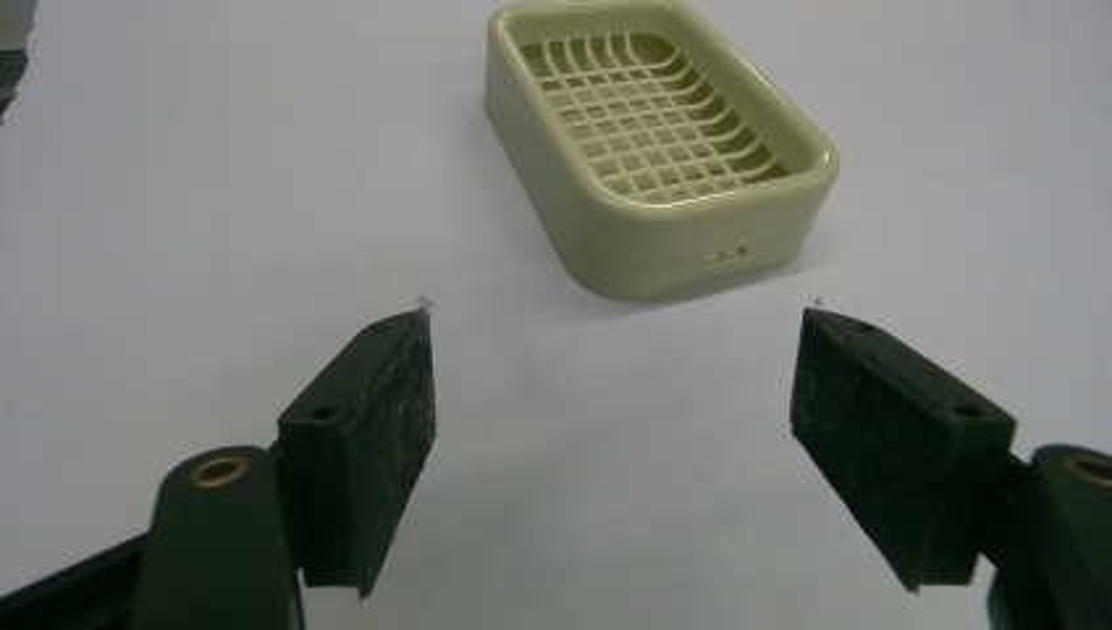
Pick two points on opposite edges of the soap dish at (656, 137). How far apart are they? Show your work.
Physical span ≈ 9.2 cm
Edges: (529, 194), (762, 75)
Apparent span = √((762 − 529)² + (194 − 75)²) = 262 px
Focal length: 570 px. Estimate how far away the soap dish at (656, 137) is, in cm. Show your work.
Distance from the camera = focal length × physical span / apparent span = 570 × 9.2 / 262 = 20.0 cm
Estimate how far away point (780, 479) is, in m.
0.140
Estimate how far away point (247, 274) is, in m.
0.164
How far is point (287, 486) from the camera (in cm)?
6.8
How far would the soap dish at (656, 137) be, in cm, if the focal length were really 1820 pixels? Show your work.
Distance from the camera = focal length × physical span / apparent span = 1820 × 9.2 / 262 = 63.9 cm
